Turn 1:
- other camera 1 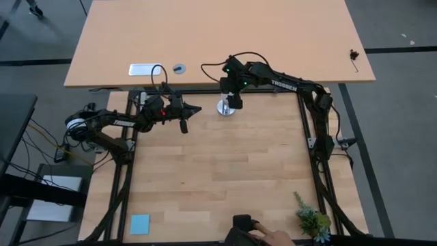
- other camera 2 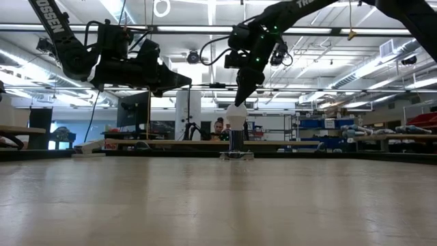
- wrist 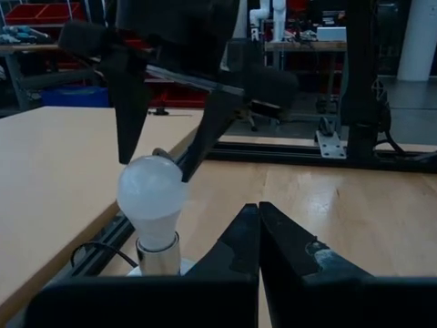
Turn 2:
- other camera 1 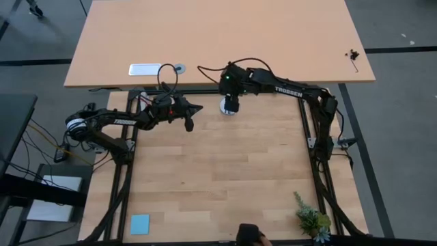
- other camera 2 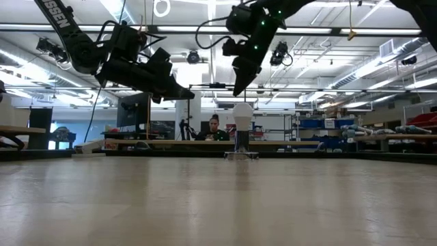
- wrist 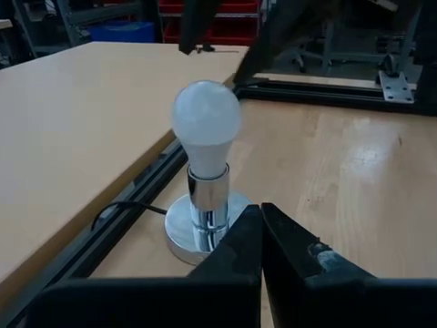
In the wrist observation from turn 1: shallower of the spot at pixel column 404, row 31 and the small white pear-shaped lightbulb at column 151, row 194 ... the small white pear-shaped lightbulb at column 151, row 194
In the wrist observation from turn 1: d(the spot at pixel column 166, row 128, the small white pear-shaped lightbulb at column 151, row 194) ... 0.66 metres
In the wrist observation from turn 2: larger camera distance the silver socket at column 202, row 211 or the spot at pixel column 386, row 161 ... the spot at pixel column 386, row 161
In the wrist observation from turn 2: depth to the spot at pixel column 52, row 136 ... 0.53 metres
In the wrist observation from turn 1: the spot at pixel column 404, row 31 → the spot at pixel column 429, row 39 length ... 0.45 metres
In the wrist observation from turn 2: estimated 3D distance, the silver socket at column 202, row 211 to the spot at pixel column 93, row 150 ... 0.27 metres
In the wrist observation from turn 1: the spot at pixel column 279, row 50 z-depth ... 2.37 metres
